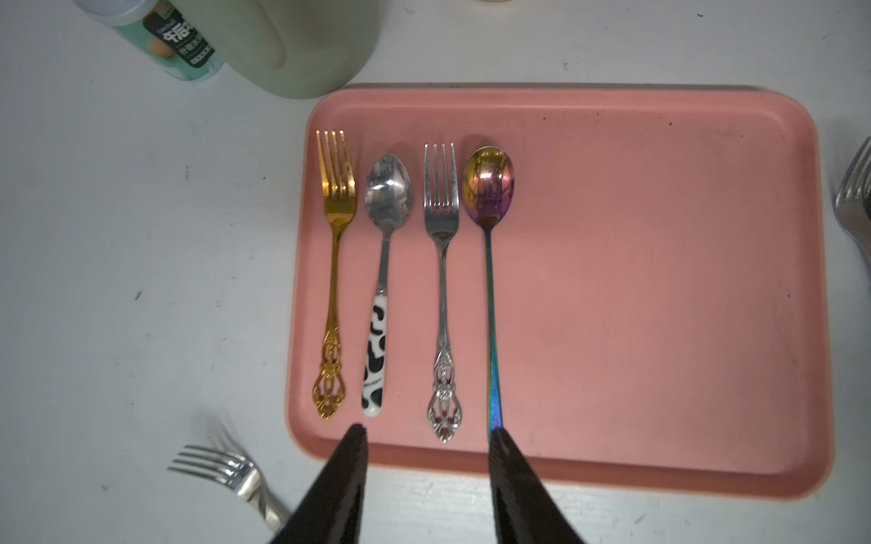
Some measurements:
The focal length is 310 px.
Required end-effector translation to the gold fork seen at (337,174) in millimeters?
left: 75, up: 38, forward: 188
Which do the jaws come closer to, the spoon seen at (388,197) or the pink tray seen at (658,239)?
spoon
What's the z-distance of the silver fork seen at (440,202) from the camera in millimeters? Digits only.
241
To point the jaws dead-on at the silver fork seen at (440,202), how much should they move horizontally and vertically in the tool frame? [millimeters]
right: 8, up: 21
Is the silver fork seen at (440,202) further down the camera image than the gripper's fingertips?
no
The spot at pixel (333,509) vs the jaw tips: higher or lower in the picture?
lower
